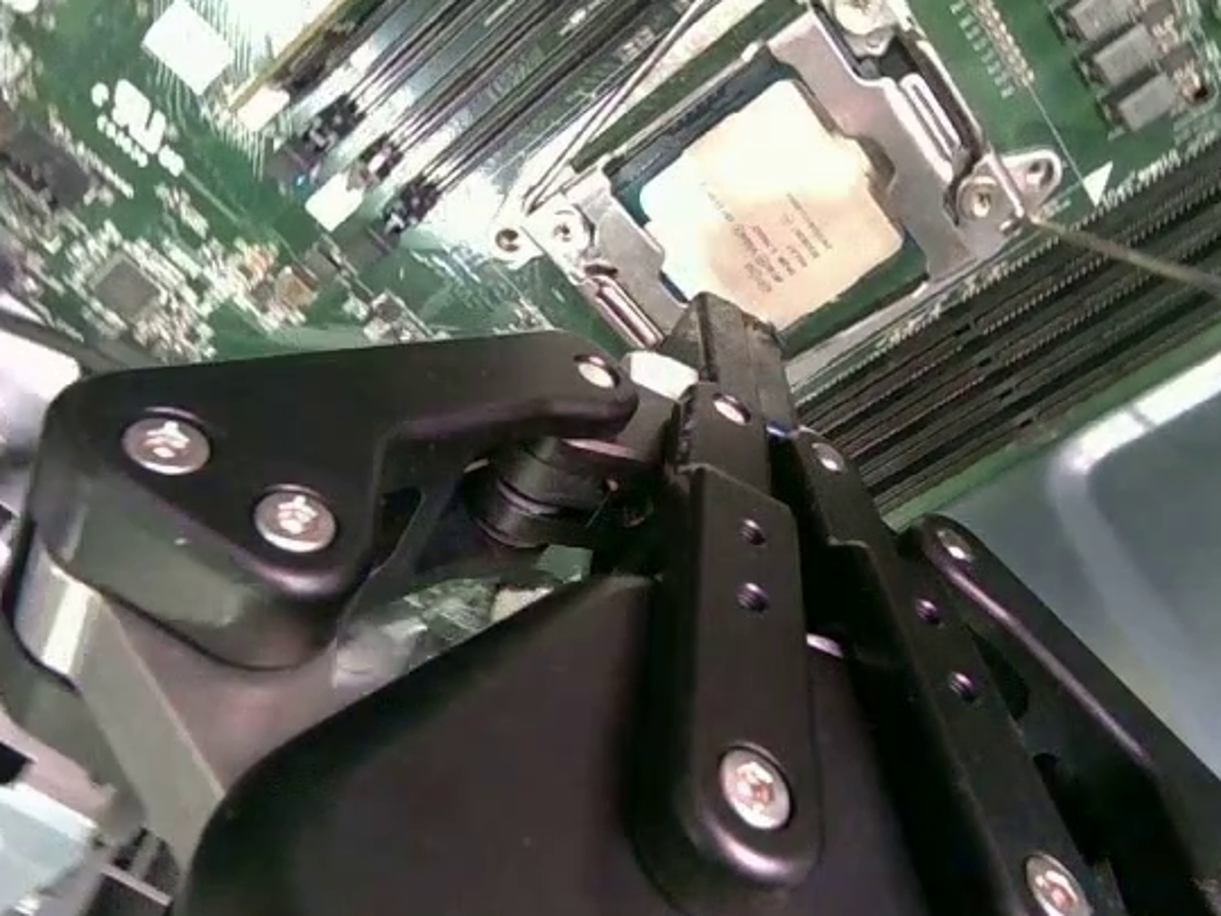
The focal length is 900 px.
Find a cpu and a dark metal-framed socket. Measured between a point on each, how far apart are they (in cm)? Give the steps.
Cpu: pixel (781, 225), depth ≈ 18.2 cm
Dark metal-framed socket: pixel (878, 30), depth ≈ 16.7 cm
Gap in the image plane ≈ 3.8 cm
Depth gap = 18.2 − 16.7 = 1.5 cm
Straight-line distance = √(gap in the image plane² + depth gap²) = √(3.8² + 1.5²) = 4.1 cm
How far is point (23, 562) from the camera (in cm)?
7.0
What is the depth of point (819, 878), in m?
0.067
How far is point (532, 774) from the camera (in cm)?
6.4
